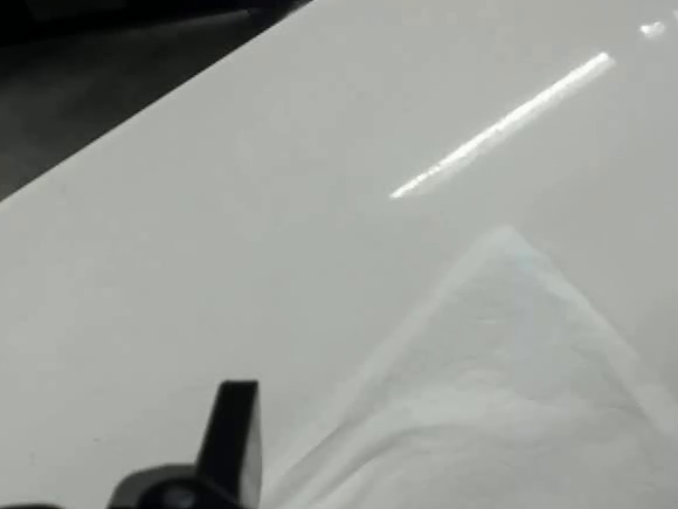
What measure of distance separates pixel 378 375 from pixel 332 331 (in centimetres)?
2.5

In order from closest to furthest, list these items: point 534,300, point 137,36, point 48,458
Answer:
point 48,458 < point 534,300 < point 137,36

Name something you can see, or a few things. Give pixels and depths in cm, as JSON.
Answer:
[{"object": "towel", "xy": [516, 460], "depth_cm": 34.2}]

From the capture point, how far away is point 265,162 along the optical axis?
327 mm

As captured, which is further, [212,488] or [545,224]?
[545,224]

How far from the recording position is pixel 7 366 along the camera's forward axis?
31.0 centimetres

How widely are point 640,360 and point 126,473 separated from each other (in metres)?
0.21

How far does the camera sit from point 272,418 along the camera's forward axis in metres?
0.33

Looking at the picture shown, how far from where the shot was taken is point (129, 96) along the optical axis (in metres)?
1.14

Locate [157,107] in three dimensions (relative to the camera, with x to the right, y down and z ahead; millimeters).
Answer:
(-68, -55, 324)

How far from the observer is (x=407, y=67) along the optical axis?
0.34 m

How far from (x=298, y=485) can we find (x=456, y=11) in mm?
194

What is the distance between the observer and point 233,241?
1.063 feet

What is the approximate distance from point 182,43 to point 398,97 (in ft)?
2.78

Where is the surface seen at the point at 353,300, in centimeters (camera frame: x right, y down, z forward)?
(0.6, 1.8, 33.2)

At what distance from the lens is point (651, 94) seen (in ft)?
1.16

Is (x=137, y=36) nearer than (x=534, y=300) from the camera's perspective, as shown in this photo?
No

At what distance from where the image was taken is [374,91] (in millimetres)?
334
